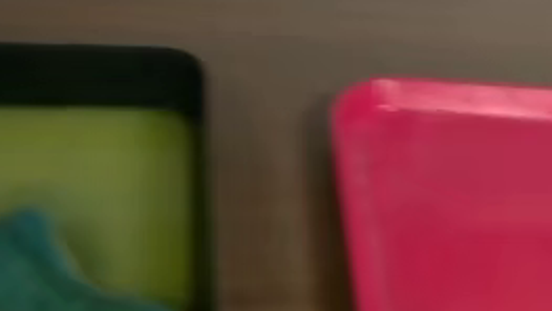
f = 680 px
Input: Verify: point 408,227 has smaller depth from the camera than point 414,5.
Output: yes
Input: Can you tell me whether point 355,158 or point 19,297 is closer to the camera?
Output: point 19,297
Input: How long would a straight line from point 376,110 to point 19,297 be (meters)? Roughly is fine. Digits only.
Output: 0.23
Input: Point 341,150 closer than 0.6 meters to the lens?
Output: yes
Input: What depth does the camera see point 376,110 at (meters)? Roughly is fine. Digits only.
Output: 0.42
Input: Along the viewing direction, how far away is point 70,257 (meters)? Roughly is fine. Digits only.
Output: 0.32
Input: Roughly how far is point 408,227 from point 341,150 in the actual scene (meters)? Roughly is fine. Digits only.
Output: 0.06
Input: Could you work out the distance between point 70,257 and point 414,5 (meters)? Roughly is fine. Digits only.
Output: 0.36
